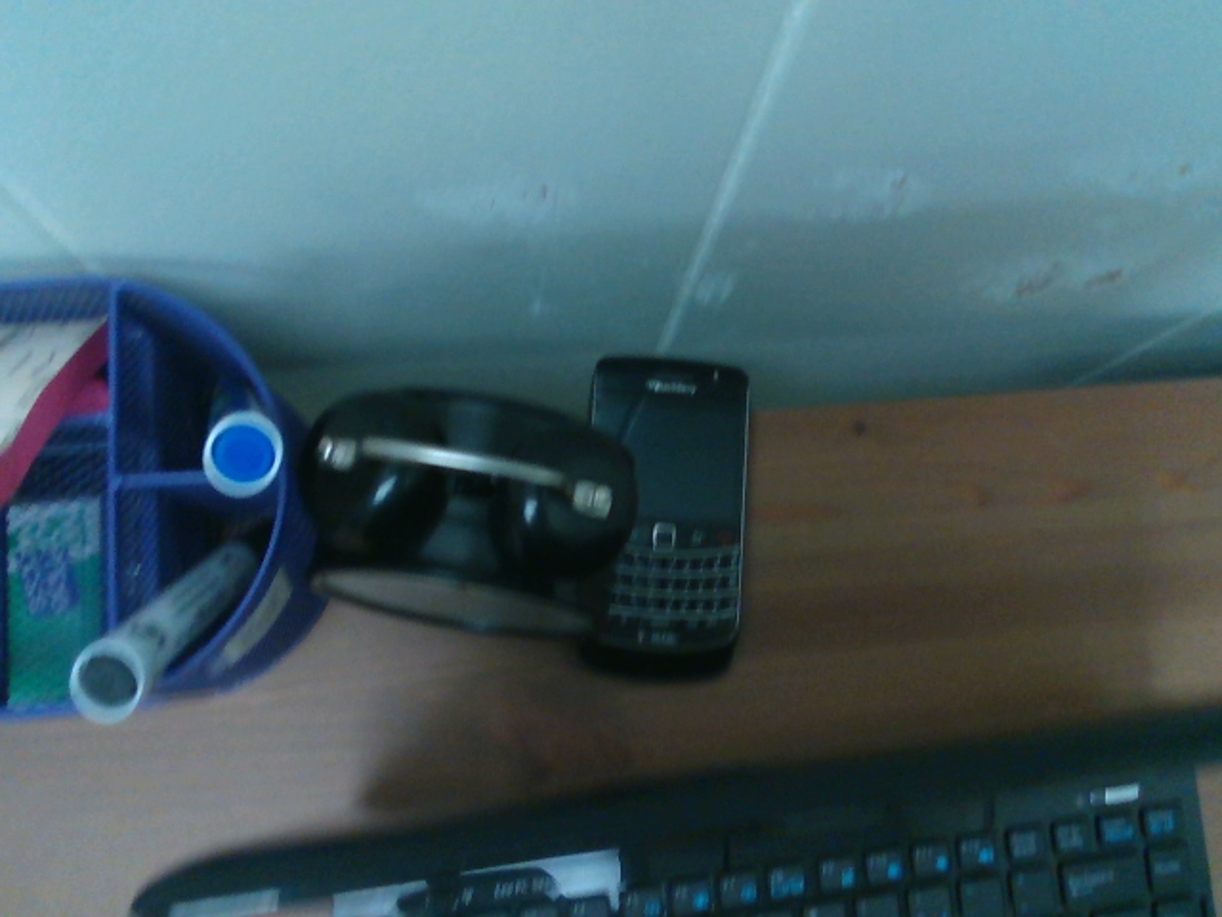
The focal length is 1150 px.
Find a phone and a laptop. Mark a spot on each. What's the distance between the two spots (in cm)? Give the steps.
Phone: pixel (671, 509), depth ≈ 41.8 cm
Laptop: pixel (842, 860), depth ≈ 38.4 cm
Difference across the image ≈ 12.6 cm
Depth difference = 41.8 - 38.4 = 3.4 cm
Distance = √(difference across the image² + depth difference²) = √(12.6² + 3.4²) = 13.1 cm
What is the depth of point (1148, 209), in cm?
36.8
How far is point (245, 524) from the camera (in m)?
0.402
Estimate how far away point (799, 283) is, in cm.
40.5
